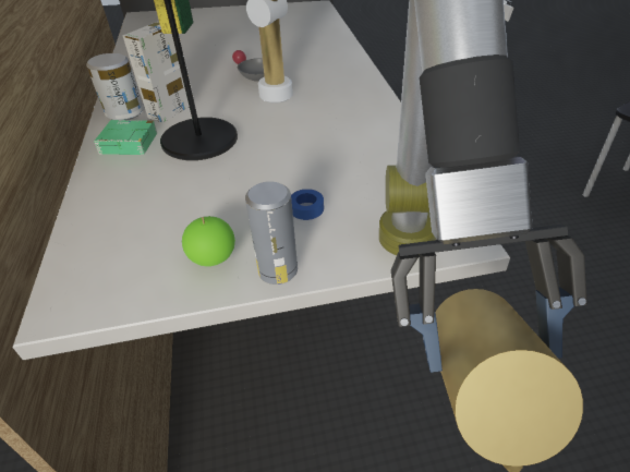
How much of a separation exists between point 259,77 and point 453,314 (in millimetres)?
879

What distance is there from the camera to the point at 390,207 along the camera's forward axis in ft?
1.957

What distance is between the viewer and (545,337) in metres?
0.282

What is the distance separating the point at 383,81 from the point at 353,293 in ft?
2.079

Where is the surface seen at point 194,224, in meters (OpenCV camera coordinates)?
(-0.156, -0.016, 0.623)

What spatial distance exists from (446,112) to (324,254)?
1.389 feet

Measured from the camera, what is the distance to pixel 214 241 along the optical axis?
611mm

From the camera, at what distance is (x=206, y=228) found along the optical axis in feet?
2.017

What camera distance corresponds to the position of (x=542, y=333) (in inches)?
11.33

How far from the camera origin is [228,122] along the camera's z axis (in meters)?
0.917

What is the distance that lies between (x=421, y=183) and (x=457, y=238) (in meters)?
0.324

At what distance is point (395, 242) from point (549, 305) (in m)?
0.362

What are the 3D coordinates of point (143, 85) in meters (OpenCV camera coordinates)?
(-0.325, -0.286, 0.912)

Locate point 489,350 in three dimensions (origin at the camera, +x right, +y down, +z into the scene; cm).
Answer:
(9.4, 6.1, 24.4)

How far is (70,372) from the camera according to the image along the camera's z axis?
2.819 ft

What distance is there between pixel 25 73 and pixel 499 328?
3.052 ft

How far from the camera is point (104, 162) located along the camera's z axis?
2.792ft

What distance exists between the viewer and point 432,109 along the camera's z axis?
0.258 m
